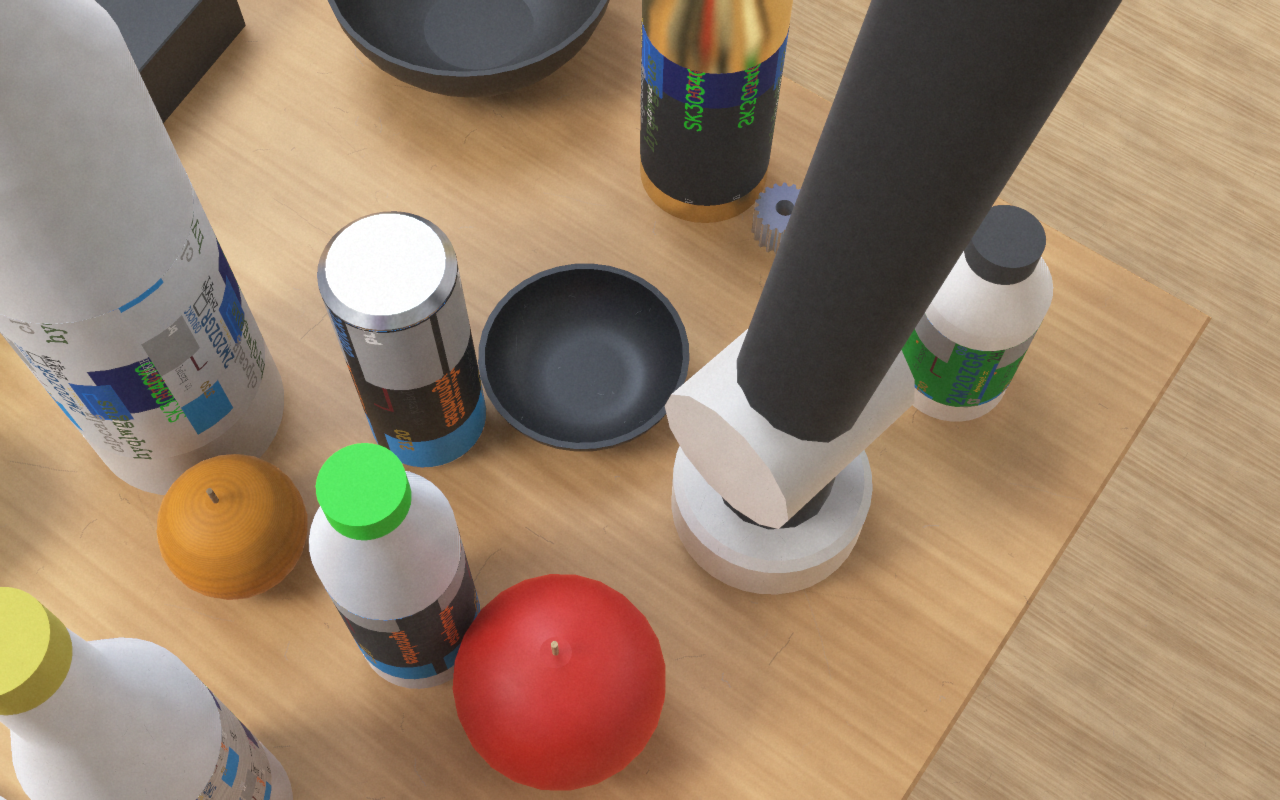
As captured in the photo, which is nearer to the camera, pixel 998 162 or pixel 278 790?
pixel 998 162

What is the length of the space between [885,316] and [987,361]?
8.01 inches

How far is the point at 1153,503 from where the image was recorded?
1.469 m

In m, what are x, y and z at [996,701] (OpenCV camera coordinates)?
(0.344, 0.291, 1.374)

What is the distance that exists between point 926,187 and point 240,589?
1.170 ft

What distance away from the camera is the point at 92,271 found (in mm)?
480

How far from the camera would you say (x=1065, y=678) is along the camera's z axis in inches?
54.53

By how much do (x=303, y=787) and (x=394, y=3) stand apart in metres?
0.408

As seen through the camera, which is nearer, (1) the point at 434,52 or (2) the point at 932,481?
(2) the point at 932,481

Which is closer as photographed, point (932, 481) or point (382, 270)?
point (382, 270)

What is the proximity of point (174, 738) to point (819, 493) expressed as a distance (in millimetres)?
264

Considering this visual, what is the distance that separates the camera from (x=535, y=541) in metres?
0.630

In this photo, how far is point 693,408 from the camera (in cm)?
52.5

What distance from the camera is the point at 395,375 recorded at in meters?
0.561

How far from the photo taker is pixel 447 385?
22.95 inches

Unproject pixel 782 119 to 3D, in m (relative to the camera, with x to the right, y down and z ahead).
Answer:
(0.074, -0.145, 0.735)

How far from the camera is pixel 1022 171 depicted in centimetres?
165.6
